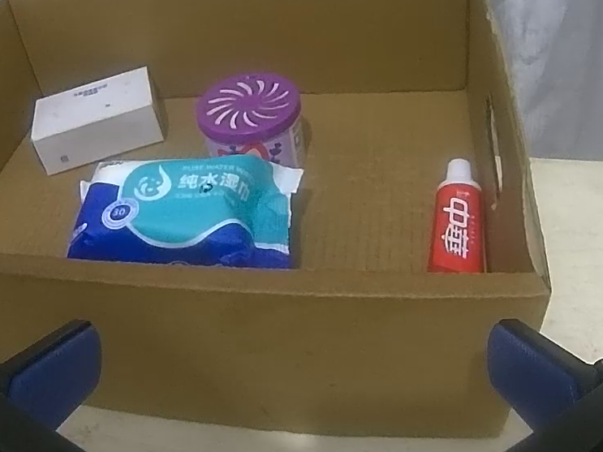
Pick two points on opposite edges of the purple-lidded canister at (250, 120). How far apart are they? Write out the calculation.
True size ≈ 6.1 cm
Edges: (196, 120), (300, 120)
Size in pixels = 300 − 196 = 104 px
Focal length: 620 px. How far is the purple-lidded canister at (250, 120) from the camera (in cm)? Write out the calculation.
Depth = focal length × true size ÷ size in pixels = 620 × 6.1 ÷ 104 = 36.4 cm
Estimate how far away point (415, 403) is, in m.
0.237
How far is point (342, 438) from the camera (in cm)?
26.6
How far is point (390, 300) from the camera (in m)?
0.190
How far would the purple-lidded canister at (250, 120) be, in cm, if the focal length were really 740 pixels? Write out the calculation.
Depth = focal length × true size ÷ size in pixels = 740 × 6.1 ÷ 104 = 43.4 cm
